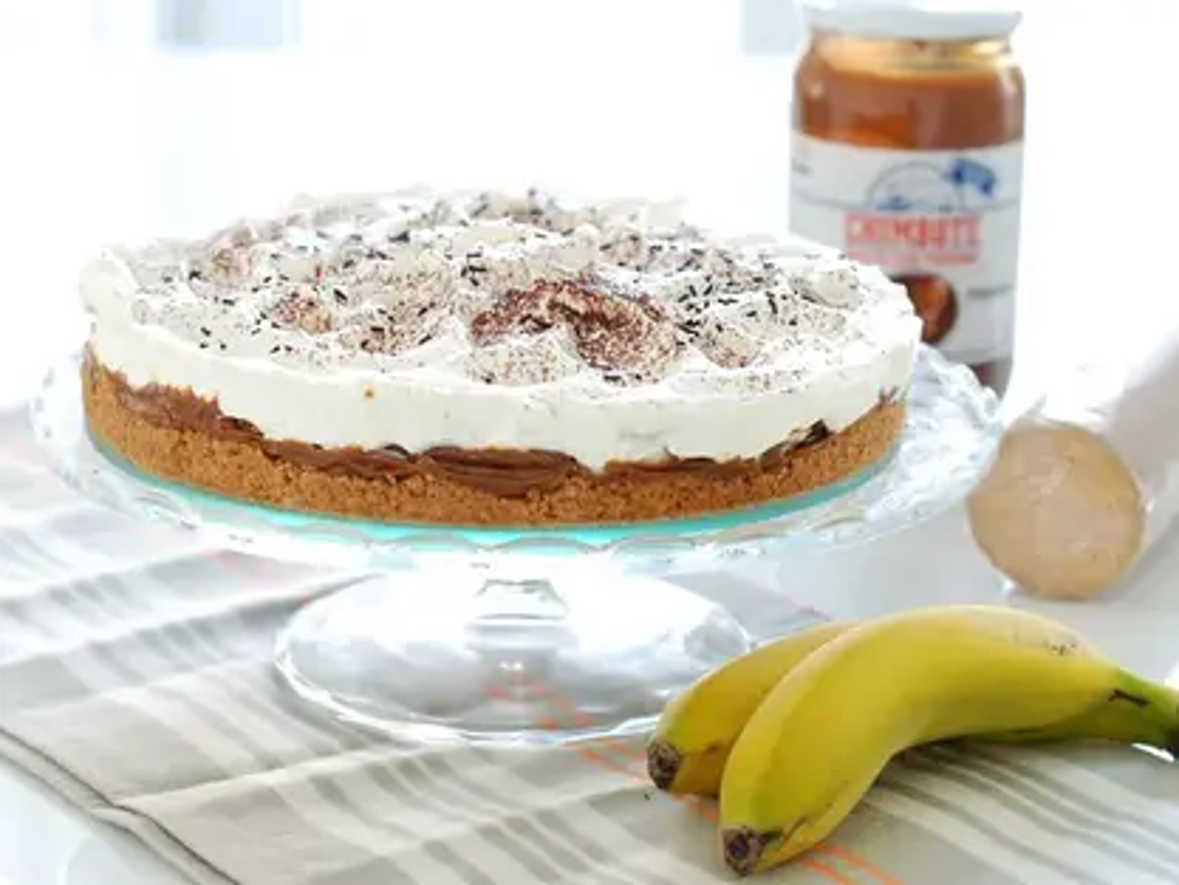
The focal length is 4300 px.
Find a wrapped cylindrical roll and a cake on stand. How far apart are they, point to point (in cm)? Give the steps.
Wrapped cylindrical roll: at (1118, 456), depth ≈ 141.5 cm
Cake on stand: at (532, 581), depth ≈ 139.2 cm
Difference across the image ≈ 19.6 cm
Depth difference = 141.5 - 139.2 = 2.3 cm
Straight-line distance = sqrt(difference across the image^2 + depth difference^2) = sqrt(19.6^2 + 2.3^2) = 19.7 cm
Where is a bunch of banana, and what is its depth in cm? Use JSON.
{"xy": [886, 708], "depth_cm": 123.9}
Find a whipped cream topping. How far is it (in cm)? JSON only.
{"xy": [507, 326], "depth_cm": 130.7}
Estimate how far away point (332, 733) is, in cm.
130.5
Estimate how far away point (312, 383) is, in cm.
126.5
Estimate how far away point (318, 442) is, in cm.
127.4
